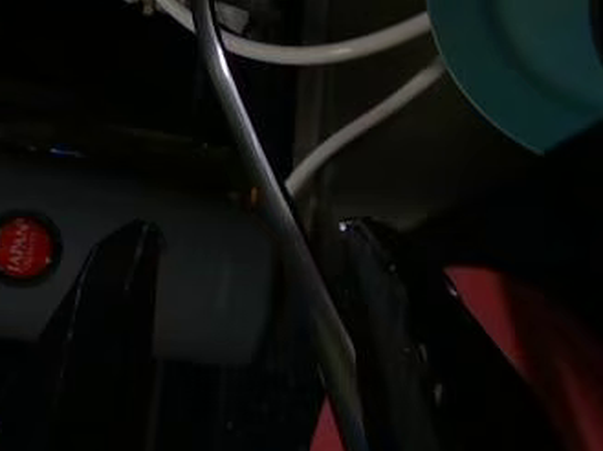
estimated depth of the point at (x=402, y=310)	0.086 meters
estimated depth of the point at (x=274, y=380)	0.480 meters
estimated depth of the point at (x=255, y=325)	0.451 meters
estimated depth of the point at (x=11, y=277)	0.419 meters
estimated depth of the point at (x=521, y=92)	0.381 meters
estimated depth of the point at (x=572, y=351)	0.132 meters
